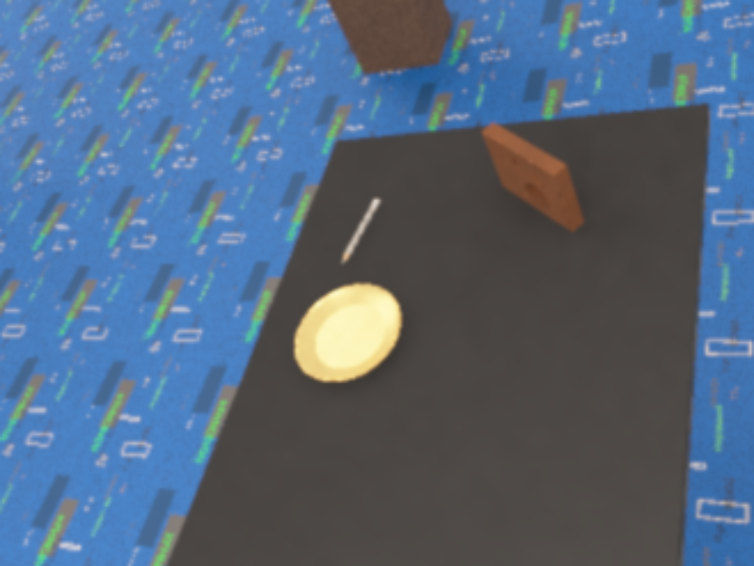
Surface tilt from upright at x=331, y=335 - 89 deg
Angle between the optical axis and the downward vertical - 44 deg
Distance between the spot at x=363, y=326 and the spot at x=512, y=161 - 11 in
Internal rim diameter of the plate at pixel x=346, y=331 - 6 in
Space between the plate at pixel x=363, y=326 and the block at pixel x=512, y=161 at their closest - 9 in
